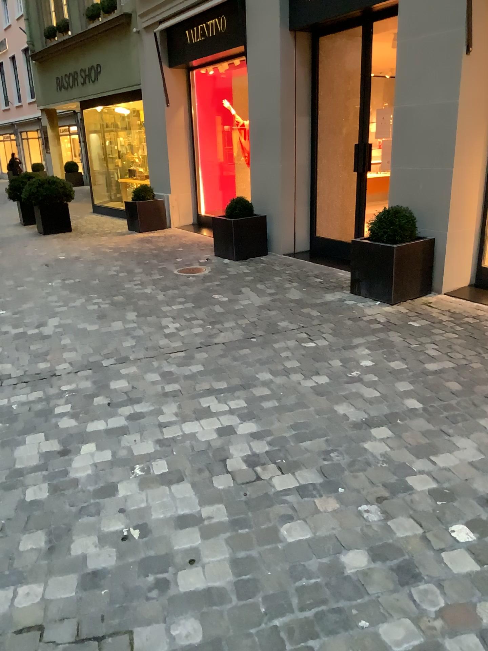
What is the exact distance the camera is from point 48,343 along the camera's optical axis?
4.02 meters

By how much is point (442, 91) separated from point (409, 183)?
0.78 m

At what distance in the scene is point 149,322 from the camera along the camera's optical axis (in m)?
4.38

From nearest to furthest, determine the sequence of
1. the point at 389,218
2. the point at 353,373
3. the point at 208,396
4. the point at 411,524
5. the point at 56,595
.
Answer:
the point at 56,595
the point at 411,524
the point at 208,396
the point at 353,373
the point at 389,218

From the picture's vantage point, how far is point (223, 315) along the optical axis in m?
4.49

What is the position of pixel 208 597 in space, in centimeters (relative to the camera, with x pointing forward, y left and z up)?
(167, 11, -87)

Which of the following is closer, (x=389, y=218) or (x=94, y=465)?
(x=94, y=465)

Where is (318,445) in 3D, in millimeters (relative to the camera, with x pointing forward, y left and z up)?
(2490, -346, -586)

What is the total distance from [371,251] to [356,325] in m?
0.90

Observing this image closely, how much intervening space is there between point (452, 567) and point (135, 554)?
106cm

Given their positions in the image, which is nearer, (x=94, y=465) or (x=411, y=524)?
(x=411, y=524)

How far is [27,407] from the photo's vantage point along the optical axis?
3.02m

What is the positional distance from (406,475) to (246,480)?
2.17 ft

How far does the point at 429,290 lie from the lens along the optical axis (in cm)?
482

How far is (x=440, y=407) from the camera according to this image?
277 centimetres

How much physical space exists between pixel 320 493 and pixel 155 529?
65 centimetres

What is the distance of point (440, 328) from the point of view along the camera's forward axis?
393 cm

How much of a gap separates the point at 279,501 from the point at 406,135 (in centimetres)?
376

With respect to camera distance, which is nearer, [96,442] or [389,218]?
[96,442]

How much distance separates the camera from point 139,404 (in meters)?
2.97

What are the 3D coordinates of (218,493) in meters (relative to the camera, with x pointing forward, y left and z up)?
(2.17, 0.10, -0.70)

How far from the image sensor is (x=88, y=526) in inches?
79.2

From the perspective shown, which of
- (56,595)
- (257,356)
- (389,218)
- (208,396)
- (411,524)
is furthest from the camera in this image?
(389,218)
